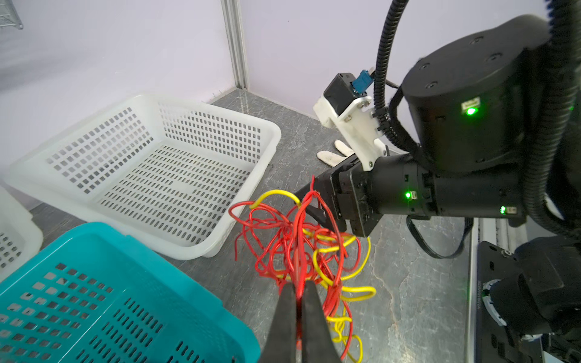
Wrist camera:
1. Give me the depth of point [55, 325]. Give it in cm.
That's 23.3 cm.
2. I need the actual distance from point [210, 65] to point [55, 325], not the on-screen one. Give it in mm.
~616 mm
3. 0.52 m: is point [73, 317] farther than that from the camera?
nope
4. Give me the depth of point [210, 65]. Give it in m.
It's 0.620 m away.
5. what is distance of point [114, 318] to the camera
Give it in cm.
Approximately 27.0 cm.
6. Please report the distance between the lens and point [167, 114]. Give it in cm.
Somewhere near 45.2 cm.
